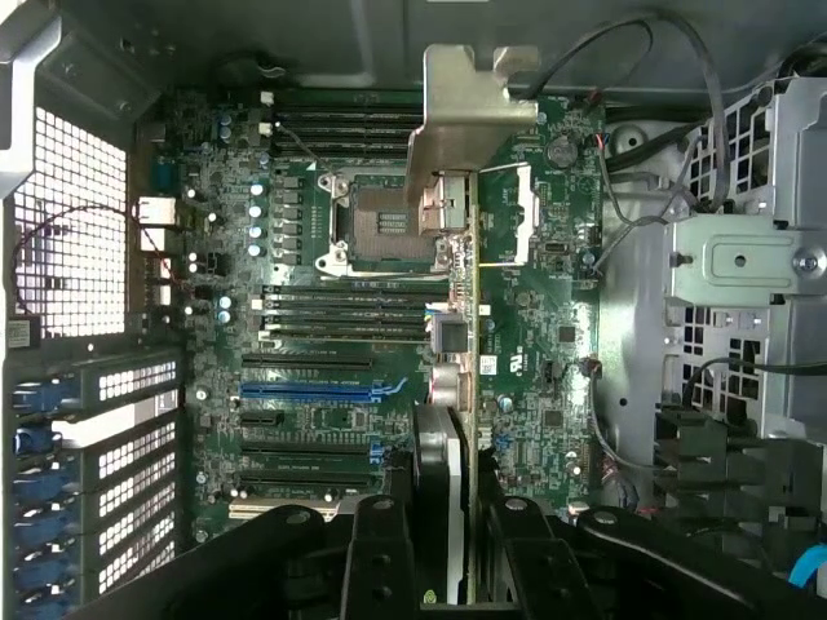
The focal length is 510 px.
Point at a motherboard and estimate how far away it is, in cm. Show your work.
Pixel: (323, 304)
Edge pixels: (184, 317), (596, 312)
Span in the image = sqrt((596 - 184)^2 + (317 - 312)^2) = 412 px
Real span ≈ 28.4 cm
Distance = focal length * real span / span in the image = 510 * 28.4 / 412 = 35.2 cm
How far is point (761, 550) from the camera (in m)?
0.274
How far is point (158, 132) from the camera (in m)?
0.324
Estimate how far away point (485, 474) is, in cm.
13.3
